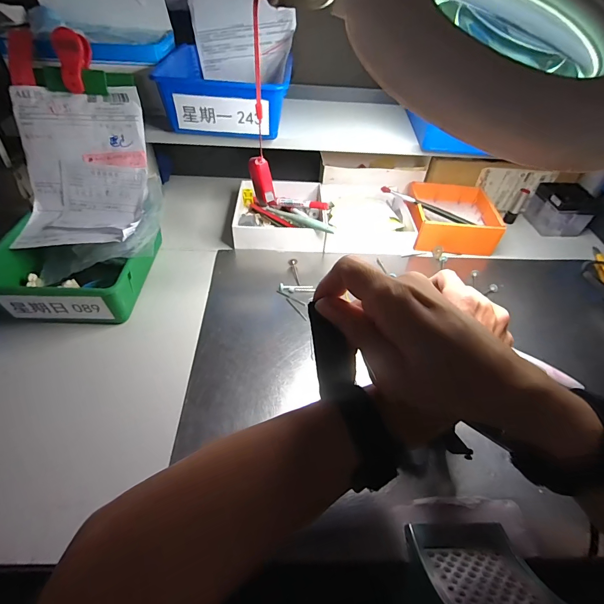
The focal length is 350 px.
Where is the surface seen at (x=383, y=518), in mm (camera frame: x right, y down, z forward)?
(66, 176, 282)

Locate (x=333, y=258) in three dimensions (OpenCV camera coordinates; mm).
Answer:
(47, -65, 521)

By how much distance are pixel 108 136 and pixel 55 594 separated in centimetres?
44.4

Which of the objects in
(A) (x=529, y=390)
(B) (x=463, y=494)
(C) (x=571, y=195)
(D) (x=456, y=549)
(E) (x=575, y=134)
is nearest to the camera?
(A) (x=529, y=390)

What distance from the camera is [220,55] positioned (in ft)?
1.666

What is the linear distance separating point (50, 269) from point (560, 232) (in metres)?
0.752

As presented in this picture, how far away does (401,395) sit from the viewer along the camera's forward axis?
18.7 cm

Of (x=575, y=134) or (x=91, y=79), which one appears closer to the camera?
(x=575, y=134)

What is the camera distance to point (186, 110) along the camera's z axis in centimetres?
41.4

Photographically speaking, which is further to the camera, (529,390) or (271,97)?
(271,97)

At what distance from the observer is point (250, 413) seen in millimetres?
336

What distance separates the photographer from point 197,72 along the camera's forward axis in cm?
52.5

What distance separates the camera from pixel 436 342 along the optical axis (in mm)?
169

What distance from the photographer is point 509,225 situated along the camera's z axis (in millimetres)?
594

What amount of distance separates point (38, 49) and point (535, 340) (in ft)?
2.445

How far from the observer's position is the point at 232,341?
395 mm

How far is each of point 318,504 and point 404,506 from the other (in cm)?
14.4

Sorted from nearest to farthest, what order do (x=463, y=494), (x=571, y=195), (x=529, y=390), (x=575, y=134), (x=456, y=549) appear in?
(x=529, y=390), (x=575, y=134), (x=456, y=549), (x=463, y=494), (x=571, y=195)

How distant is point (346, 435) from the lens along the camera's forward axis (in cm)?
19.6

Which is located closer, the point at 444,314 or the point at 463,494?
the point at 444,314

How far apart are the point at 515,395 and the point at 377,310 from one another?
77 millimetres

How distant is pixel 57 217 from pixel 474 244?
0.571 meters

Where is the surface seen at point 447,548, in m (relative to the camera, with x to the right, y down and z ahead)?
(0.109, 0.185, 0.260)
